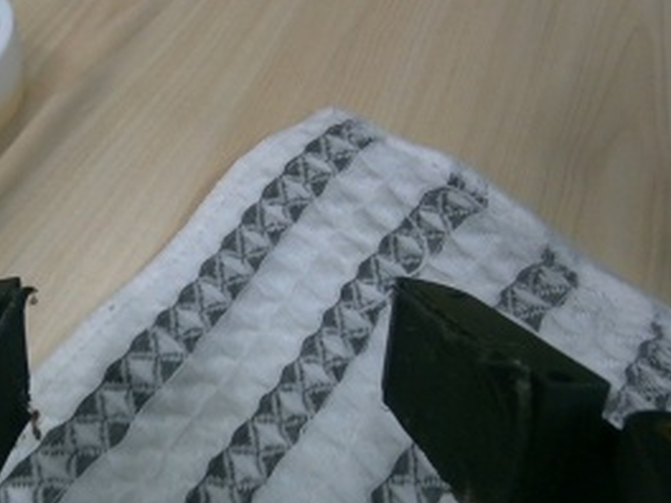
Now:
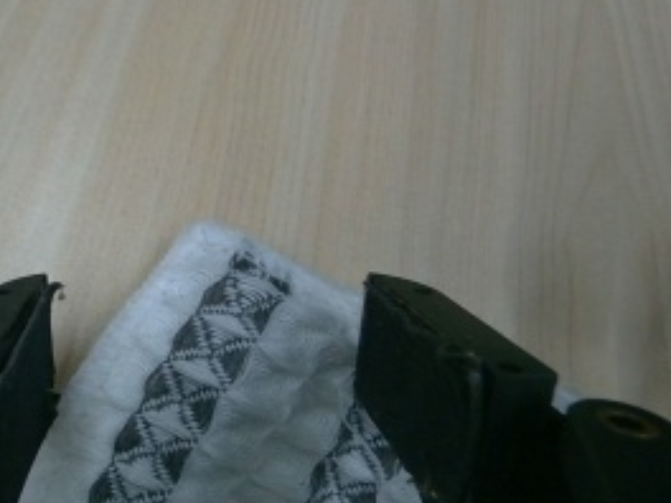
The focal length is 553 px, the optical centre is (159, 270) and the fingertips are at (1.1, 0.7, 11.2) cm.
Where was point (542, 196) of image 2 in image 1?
[573, 141]
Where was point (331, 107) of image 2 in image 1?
[426, 65]
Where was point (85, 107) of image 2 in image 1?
[261, 39]
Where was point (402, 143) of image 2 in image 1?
[474, 93]
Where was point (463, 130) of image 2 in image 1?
[521, 94]
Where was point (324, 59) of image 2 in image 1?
[426, 37]
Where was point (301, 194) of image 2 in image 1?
[396, 107]
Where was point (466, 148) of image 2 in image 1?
[520, 104]
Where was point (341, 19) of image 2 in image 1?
[443, 16]
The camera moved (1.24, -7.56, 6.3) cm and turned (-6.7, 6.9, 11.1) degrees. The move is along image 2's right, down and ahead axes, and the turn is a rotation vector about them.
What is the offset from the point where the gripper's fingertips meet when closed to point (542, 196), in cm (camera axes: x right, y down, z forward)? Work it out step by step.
Same point in image 1: (573, 141)
Lens distortion: small
Corrected for the turn = (573, 141) rotated by (6.7, -6.9, -11.1) degrees = (455, 14)
Shift in y = 14 - 196 = -182 px
Pixels from centre = 14 - 270 = -256 px
Depth = (focal length * move down - pixels from centre * move ahead) / shift = (553 * (-7.56) - (-256) * 6.3) / (-182) = (-4180.68 - (-1612.8)) / (-182) = -2567.88 / (-182) = 14.1 cm
Right of the camera = (x - centre x) * depth / focal length = (542 - 159) * 14.1 / 553 = 9.8 cm
Down from the camera = (y - centre y) * depth / focal length = (196 - 270) * 14.1 / 553 = -1.9 cm
Offset = (right, down, depth) - fingertips = (9.8, -1.9, 14.1) - (1.1, 0.7, 11.2) = (8.7, -2.6, 2.9) cm
Between the fingers? no
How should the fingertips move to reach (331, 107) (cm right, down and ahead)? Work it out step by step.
Same point in image 1: (426, 65)
Lens distortion: small
Corrected for the turn = (426, 65) rotated by (6.7, -6.9, -11.1) degrees = (311, -43)
Shift in y = -43 - 107 = -150 px
Pixels from centre = -43 - 270 = -313 px
Depth = (focal length * move down - pixels from centre * move ahead) / shift = (553 * (-7.56) - (-313) * 6.3) / (-150) = (-4180.68 - (-1971.9)) / (-150) = -2208.78 / (-150) = 14.7 cm
Right of the camera = (x - centre x) * depth / focal length = (331 - 159) * 14.7 / 553 = 4.6 cm
Down from the camera = (y - centre y) * depth / focal length = (107 - 270) * 14.7 / 553 = -4.3 cm
Offset = (right, down, depth) - fingertips = (4.6, -4.3, 14.7) - (1.1, 0.7, 11.2) = (3.5, -5.0, 3.5) cm
Between the fingers? no
